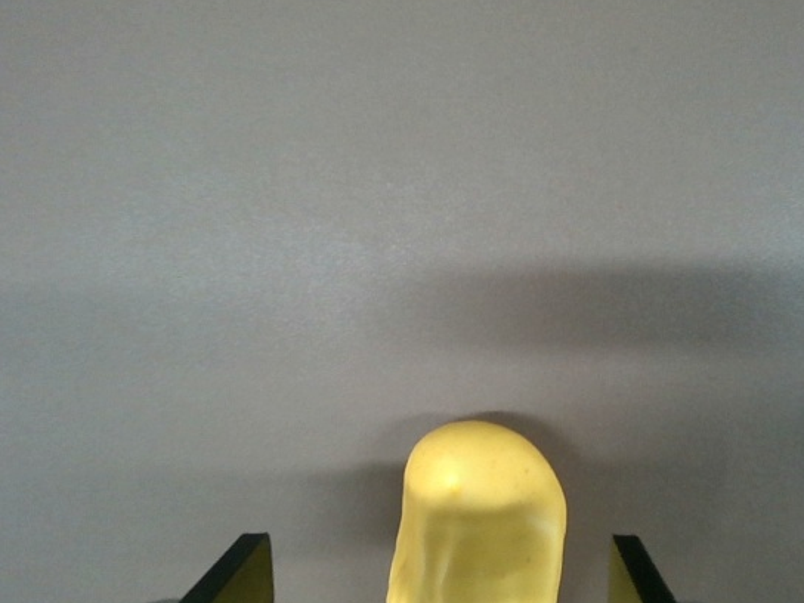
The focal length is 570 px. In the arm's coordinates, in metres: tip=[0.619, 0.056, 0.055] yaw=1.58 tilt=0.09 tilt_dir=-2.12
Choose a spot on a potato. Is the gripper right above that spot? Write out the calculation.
Potato: pixel (476, 557)
Spot straight below the gripper: (442, 569)
Gap right in the image ≈ 0.010 m
Gap up in the image ≈ 0.004 m
Image right, in the arm's axes = (cos(yaw), sin(yaw)) = (cos(1.58), sin(1.58)) = (-0.009, 1.000)
Image up, in the arm's axes = (-sin(yaw), cos(yaw)) = (-1.000, -0.009)
Move = gap right × image right + gap up × image up = 0.010 × (-0.009, 1.000) + 0.004 × (-1.000, -0.009) = (-0.004, 0.010) m
Goal = tip + move = (0.619, 0.056) + (-0.004, 0.010) = (0.615, 0.066) m
Length of the move = √((-0.004)² + 0.010²) = 0.011 m
Lined up (within 0.02 m)? 0.011 < 0.02, so yes
